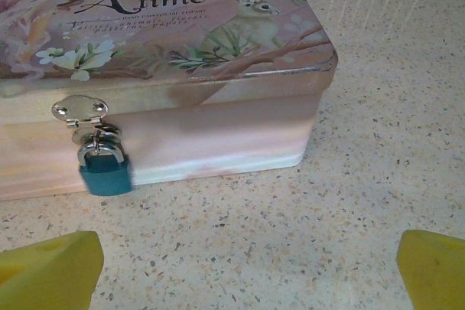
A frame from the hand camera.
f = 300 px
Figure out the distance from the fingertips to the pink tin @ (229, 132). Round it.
8 centimetres.
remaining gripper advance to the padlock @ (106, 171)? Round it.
6 centimetres.
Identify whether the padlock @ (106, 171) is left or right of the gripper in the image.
Left.
